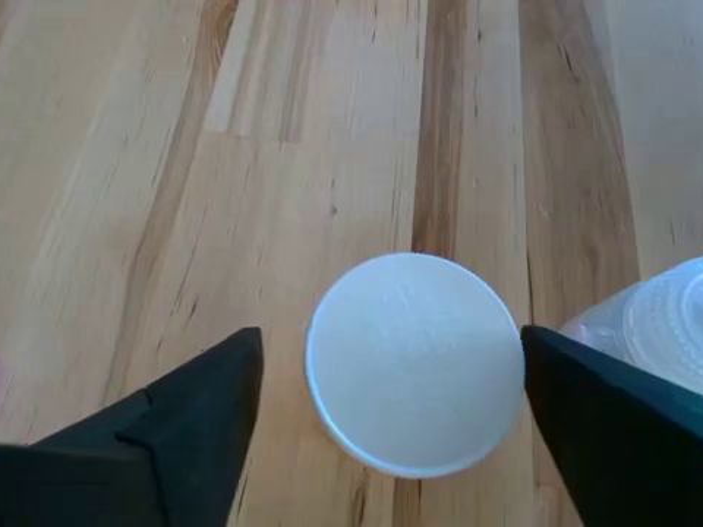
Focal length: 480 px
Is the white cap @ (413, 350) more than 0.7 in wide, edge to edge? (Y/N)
Y

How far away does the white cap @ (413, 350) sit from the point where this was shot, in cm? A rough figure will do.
10 cm

